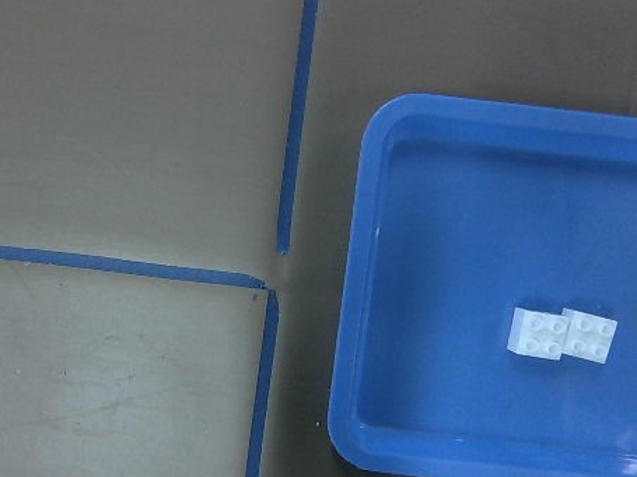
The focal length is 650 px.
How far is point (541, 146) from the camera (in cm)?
46.7
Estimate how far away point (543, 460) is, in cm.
47.9
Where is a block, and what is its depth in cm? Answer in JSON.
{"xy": [535, 333], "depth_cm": 46.6}
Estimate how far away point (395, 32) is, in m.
0.47
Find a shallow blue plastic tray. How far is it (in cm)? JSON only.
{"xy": [494, 209], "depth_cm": 47.7}
